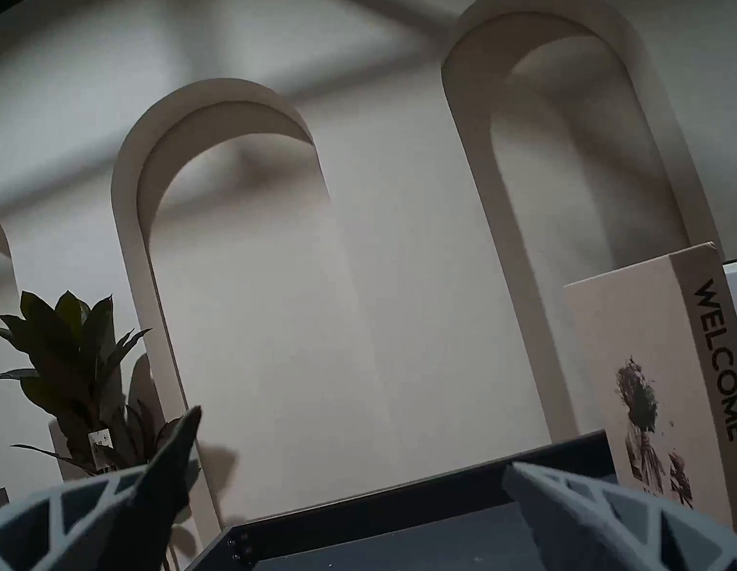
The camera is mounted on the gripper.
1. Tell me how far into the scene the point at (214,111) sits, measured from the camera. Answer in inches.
The camera sees the point at (214,111) at a depth of 76.4 in.
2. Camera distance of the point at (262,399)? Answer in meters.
The point at (262,399) is at a depth of 1.789 m.
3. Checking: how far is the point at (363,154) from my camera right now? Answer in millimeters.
Relative to the camera, the point at (363,154) sits at a depth of 1676 mm.
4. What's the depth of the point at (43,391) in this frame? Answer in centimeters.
The z-distance from the camera to the point at (43,391) is 137.7 cm.
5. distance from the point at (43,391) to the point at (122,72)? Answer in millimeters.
The point at (122,72) lies at a distance from the point at (43,391) of about 1249 mm.
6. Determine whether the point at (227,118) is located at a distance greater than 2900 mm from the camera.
No.
